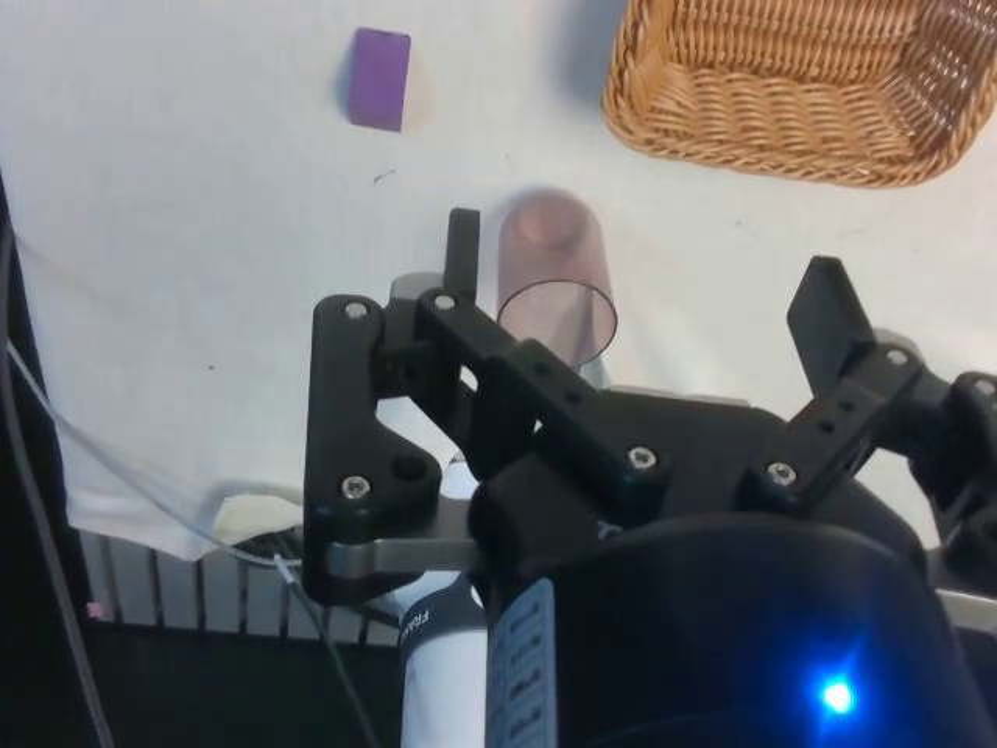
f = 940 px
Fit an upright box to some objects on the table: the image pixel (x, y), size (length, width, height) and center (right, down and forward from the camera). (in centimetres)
1. purple block: [379, 58]; [4.6, 3.0, 3.1]; [-6.5, -15.8, 52.0] cm
2. clear pink plastic cup: [555, 290]; [9.6, 6.6, 10.0]; [3.4, -5.0, 57.8] cm

